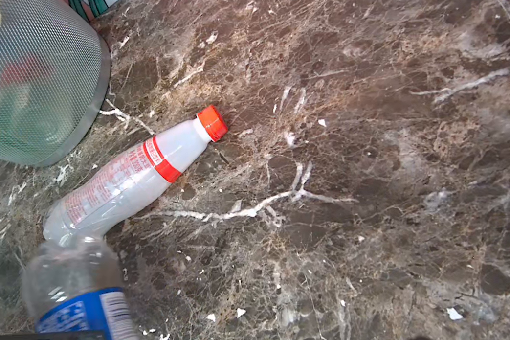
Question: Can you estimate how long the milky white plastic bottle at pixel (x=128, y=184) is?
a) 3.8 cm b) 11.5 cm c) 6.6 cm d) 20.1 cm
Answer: d) 20.1 cm

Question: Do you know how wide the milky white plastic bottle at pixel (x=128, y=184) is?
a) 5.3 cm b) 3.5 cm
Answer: a) 5.3 cm

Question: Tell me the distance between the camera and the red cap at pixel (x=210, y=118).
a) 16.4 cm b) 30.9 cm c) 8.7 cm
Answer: b) 30.9 cm

